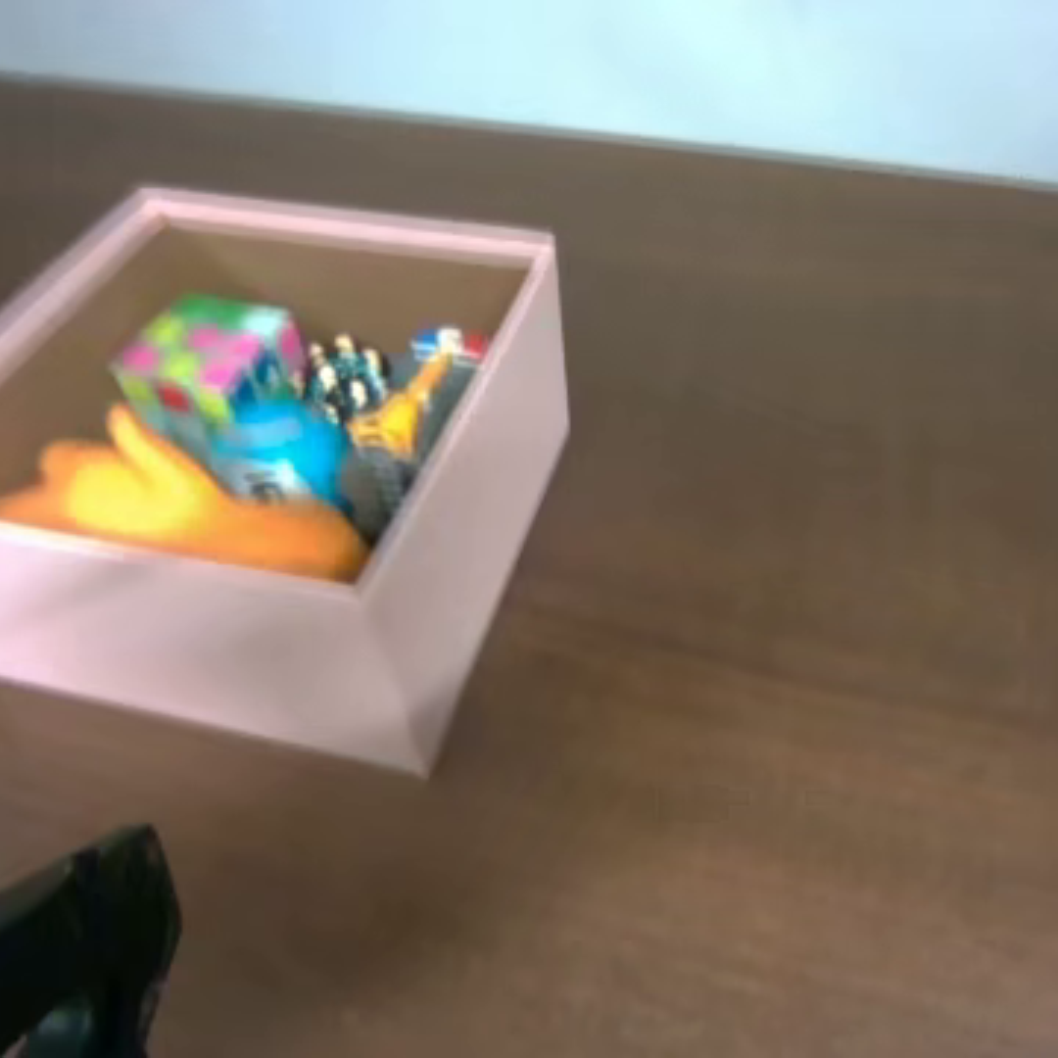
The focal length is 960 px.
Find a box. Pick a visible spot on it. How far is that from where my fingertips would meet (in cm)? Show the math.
Where the fingertips would meet: at (630, 875), depth ≈ 9.5 cm
Box: at (310, 662), depth ≈ 30.2 cm
Ahead = object depth - fingertip depth = 30.2 - 9.5 = 20.7 cm
Right of the fingertips ≈ -10.2 cm
Down from the fingertips ≈ 0.9 cm
Total distance = √(ahead² + right² + down²) = √(20.7² + (-10.2)² + 0.9²) = 23.1 cm
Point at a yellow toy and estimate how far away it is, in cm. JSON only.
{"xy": [121, 489], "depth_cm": 34.6}
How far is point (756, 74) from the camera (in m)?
0.614
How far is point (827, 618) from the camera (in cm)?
38.6
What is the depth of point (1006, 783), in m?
0.338
